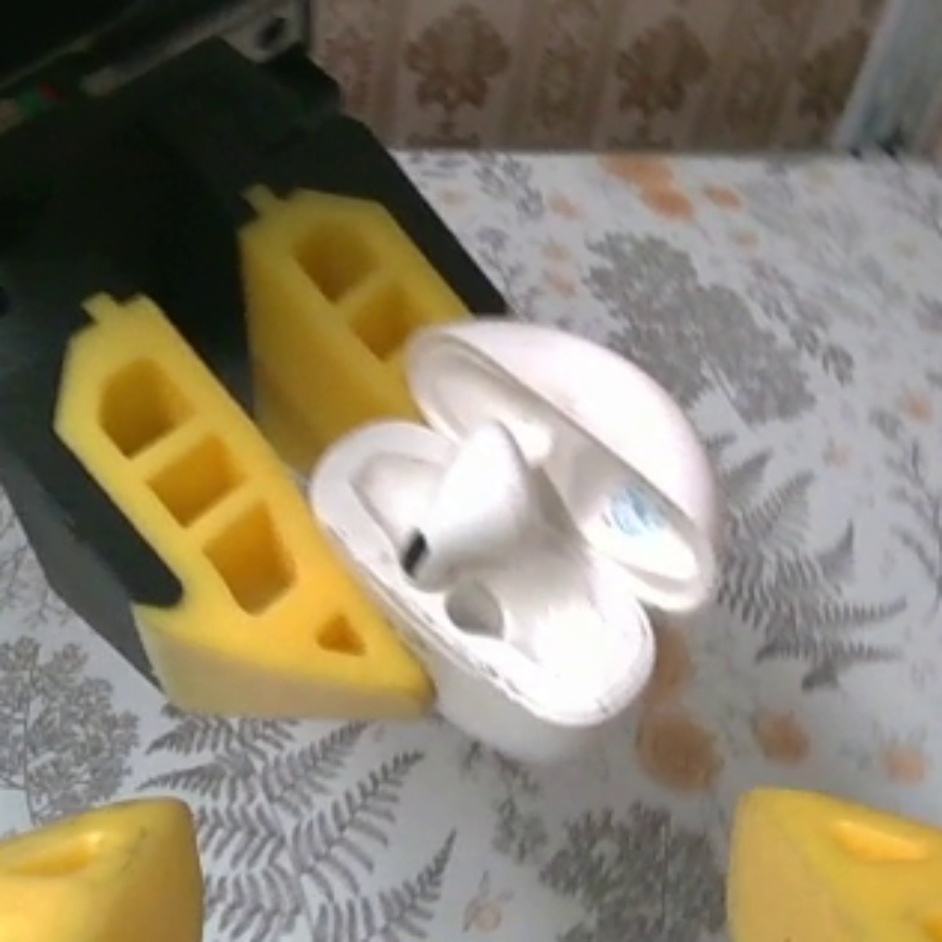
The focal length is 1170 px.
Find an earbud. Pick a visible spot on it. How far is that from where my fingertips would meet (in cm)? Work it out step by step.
Where the fingertips would meet: at (467, 851), depth: about 9.3 cm
Earbud: at (487, 511), depth: about 13.3 cm
Forward = object depth - fingertip depth = 13.3 - 9.3 = 4.0 cm
Right of the fingertips: about 0.3 cm
Down from the fingertips: about -2.4 cm
Distance = sqrt(forward^2 + right^2 + down^2) = sqrt(4.0^2 + 0.3^2 + (-2.4)^2) = 4.7 cm
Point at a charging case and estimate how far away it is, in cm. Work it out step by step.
Position in the image: (535, 645)
Opposite edges: (421, 654), (637, 369)
Size in the image = sqrt((637 - 421)^2 + (654 - 369)^2) = 358 px
Actual size: about 4.3 cm
Depth = focal length * actual size / size in the image = 1170 * 4.3 / 358 = 14.1 cm
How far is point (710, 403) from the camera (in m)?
0.541
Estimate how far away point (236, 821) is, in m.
0.351
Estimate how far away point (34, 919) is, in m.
0.071
